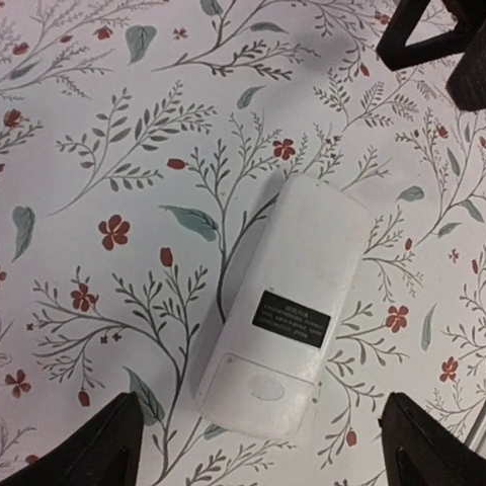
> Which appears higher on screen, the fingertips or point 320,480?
the fingertips
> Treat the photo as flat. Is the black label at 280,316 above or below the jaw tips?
above
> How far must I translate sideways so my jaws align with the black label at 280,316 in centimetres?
right 0.9 cm
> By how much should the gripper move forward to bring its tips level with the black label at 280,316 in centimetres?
6.6 cm
